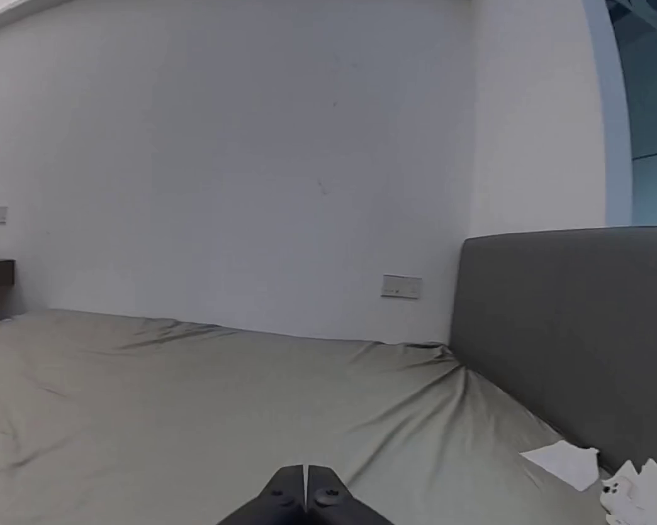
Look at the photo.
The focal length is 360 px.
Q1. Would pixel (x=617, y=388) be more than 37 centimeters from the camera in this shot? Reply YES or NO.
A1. YES

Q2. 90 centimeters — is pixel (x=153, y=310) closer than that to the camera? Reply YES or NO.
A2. NO

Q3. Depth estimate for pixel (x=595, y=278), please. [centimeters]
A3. 66.4

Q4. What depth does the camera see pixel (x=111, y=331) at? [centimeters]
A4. 119.8

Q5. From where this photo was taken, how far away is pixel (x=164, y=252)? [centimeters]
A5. 149.3

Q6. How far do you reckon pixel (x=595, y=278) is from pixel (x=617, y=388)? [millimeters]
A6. 249

